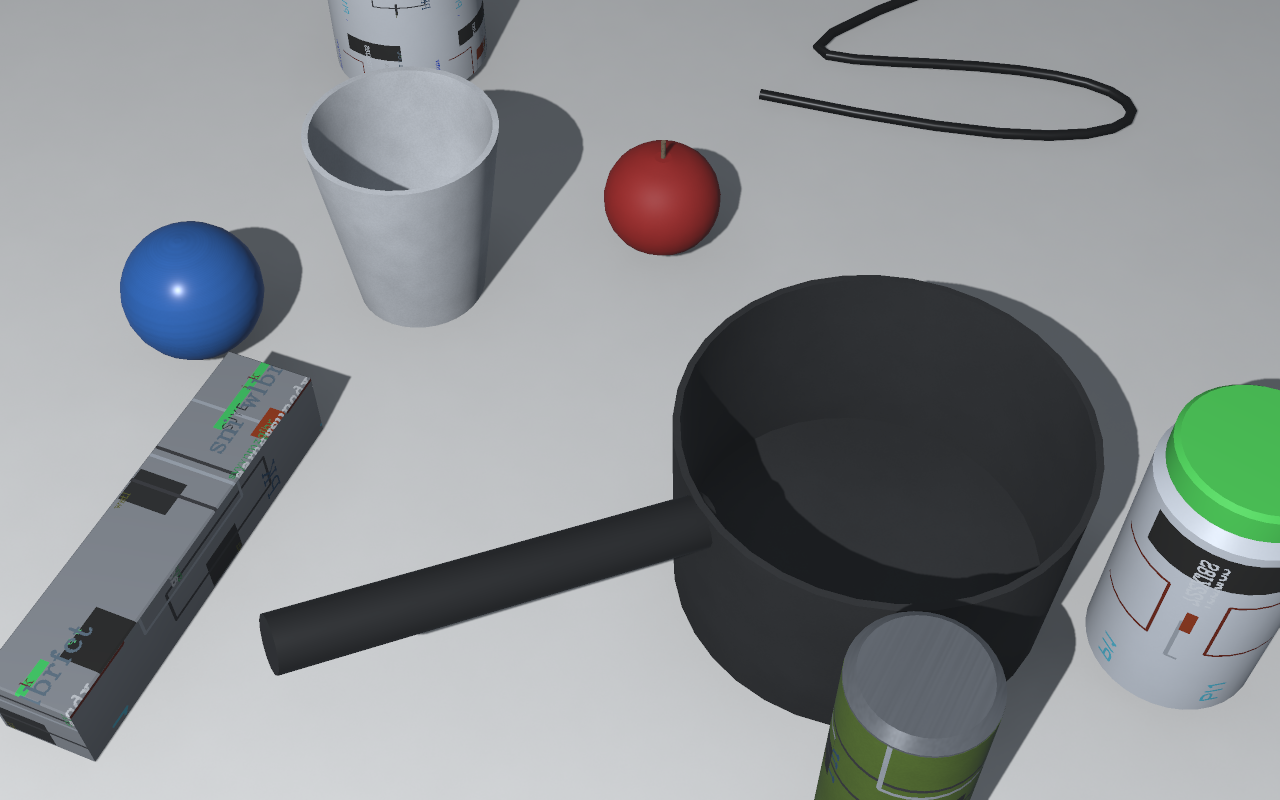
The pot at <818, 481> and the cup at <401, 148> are 267 mm apart.
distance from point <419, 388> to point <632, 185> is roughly 146 mm
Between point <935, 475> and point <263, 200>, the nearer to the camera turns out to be point <935, 475>.
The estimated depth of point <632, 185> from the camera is 766 mm.
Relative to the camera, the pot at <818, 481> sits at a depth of 704 mm.
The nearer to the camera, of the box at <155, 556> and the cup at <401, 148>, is the box.
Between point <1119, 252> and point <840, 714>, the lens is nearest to point <840, 714>.
